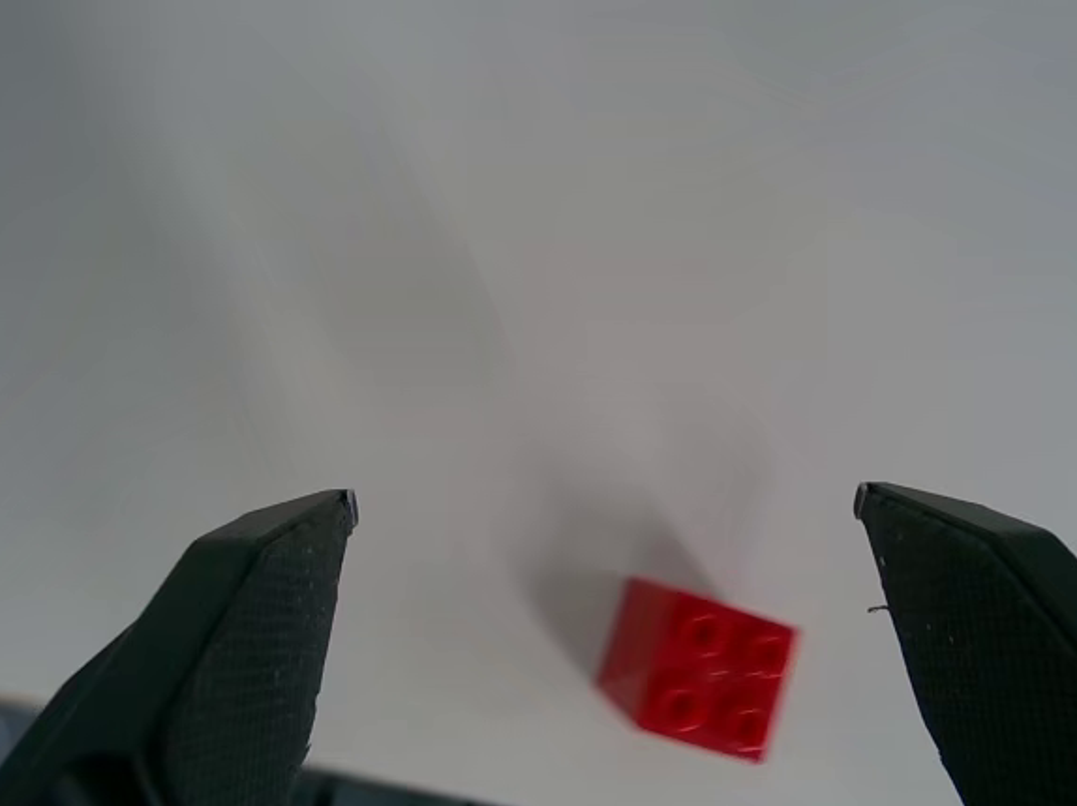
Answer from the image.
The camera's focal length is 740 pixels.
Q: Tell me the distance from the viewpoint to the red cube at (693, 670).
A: 147 millimeters
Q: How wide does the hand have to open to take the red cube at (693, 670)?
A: 38 millimeters
